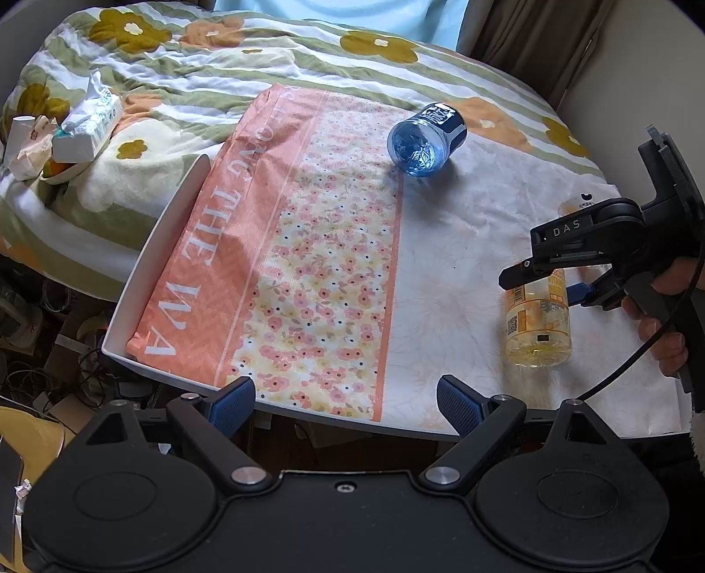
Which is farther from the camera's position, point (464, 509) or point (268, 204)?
point (268, 204)

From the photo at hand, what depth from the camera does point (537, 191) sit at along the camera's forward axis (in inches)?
14.65

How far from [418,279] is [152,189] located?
1.580 feet

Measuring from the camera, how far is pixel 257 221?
0.894 feet

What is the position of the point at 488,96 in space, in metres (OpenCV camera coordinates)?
(0.460, -0.677, 0.831)

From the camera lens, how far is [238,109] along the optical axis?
622 millimetres

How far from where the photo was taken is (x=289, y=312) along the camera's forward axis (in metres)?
0.244

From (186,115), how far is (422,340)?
72.2cm

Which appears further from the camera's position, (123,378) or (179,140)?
(123,378)

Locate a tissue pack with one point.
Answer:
[88,128]

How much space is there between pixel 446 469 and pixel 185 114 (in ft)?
2.681

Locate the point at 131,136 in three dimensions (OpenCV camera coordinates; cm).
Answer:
(-44.7, -35.2, 51.0)

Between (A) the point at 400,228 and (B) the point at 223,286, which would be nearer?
(B) the point at 223,286

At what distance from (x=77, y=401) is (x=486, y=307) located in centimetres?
92.5

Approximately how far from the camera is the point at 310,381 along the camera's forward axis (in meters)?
0.222

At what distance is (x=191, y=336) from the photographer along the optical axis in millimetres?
216

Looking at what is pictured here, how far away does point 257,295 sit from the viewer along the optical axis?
0.800 feet

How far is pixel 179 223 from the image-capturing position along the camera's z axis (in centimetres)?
24.4
